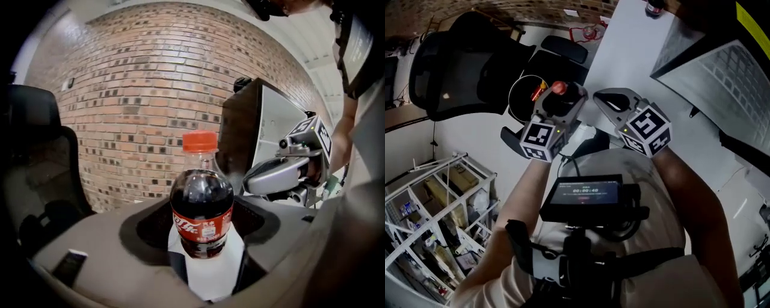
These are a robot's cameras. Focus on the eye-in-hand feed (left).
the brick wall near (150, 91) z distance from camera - 17.8 inches
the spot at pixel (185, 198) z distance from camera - 3.1 inches
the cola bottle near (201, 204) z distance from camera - 3.0 inches
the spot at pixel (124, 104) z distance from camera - 17.2 inches
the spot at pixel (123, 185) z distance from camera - 21.7 inches
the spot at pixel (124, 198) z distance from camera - 22.6 inches
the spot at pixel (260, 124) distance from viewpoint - 10.2 inches
